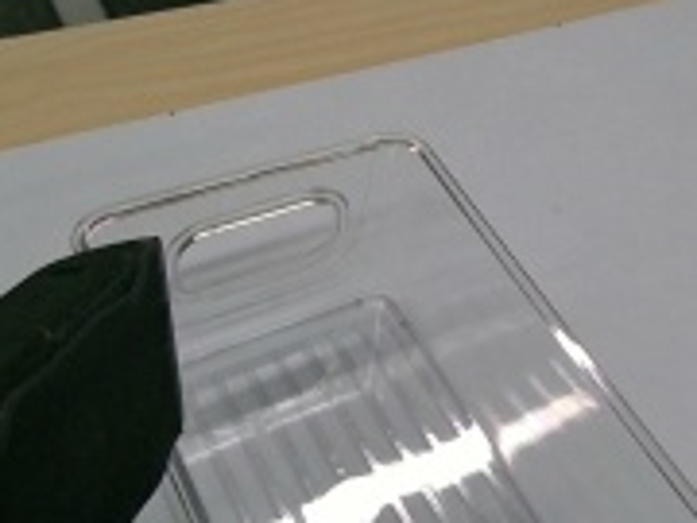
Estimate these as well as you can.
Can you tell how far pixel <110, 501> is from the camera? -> It's about 3.2 inches away.
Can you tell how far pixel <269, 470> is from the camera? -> It's about 10.2 inches away.
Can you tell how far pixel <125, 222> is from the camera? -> It's about 9.2 inches away.
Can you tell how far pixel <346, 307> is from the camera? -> It's about 11.7 inches away.
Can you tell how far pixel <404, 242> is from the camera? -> It's about 12.4 inches away.
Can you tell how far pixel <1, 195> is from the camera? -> It's about 12.9 inches away.
